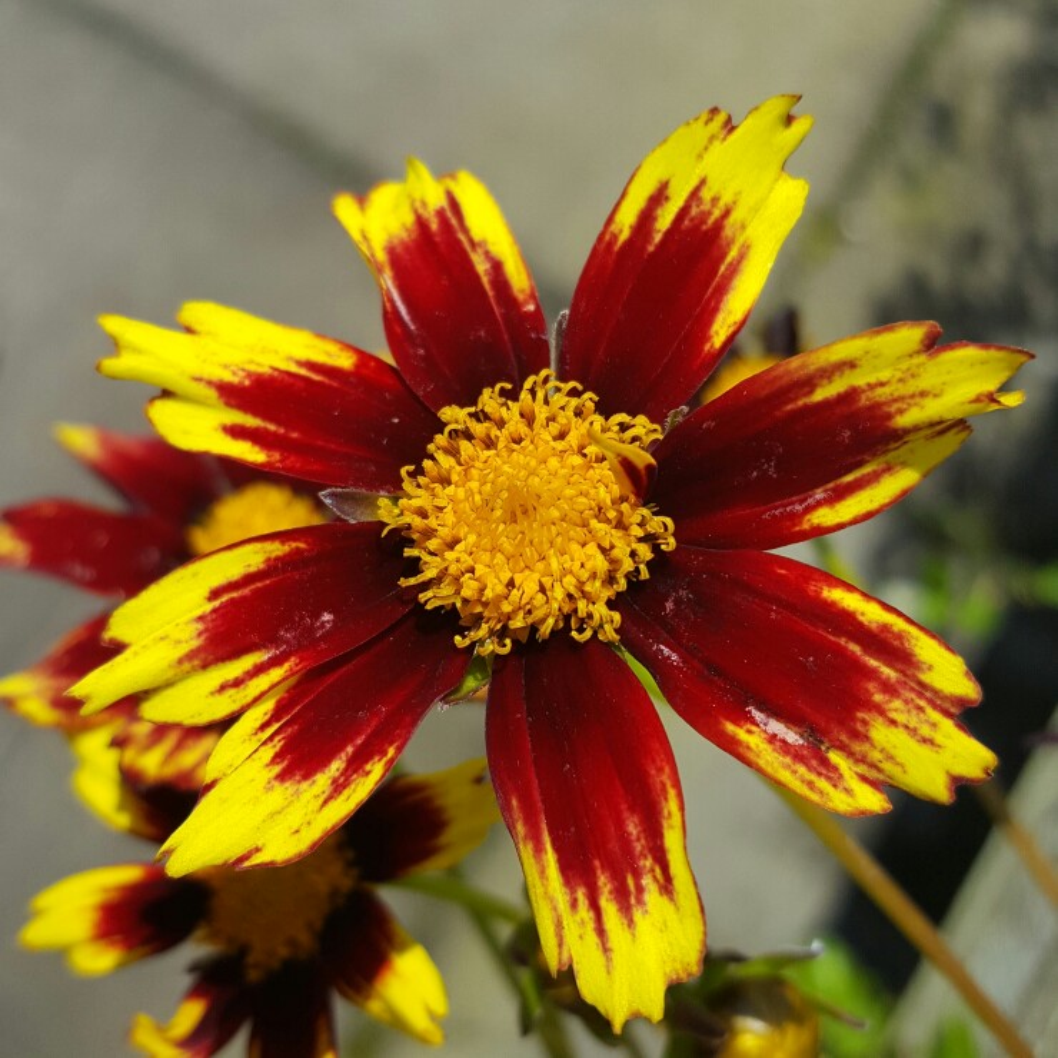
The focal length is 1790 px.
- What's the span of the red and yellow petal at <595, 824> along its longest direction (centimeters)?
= 1.8
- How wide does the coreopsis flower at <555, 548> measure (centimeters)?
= 4.7
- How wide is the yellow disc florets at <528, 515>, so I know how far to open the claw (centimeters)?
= 1.4
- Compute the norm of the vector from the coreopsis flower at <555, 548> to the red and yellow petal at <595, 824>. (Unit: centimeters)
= 1.3
